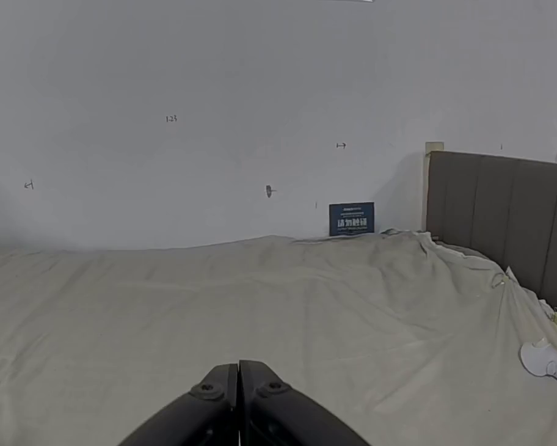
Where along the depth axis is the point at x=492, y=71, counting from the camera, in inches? Close to 48.5 in.
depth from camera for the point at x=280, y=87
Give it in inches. It's 46.9 in away.
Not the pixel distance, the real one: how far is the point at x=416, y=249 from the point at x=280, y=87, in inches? They're about 28.5 in apart.
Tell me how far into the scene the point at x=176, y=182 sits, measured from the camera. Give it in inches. I'd say 48.6 in.
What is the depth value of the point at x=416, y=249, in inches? I'd say 39.9 in.
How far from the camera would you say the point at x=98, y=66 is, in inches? I'd say 43.7 in.
